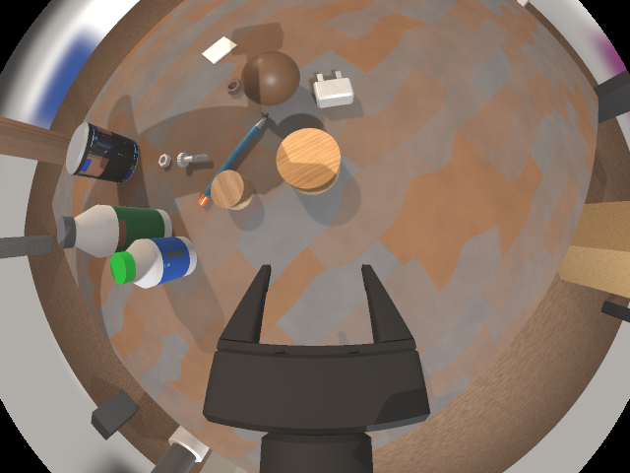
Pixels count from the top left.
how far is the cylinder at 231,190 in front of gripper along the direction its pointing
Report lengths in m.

0.094

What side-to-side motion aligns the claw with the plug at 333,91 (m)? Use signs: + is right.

0.018

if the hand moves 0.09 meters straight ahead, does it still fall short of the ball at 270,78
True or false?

True.

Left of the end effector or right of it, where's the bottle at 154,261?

left

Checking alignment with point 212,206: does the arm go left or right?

left

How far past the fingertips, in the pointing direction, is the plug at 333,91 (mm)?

157

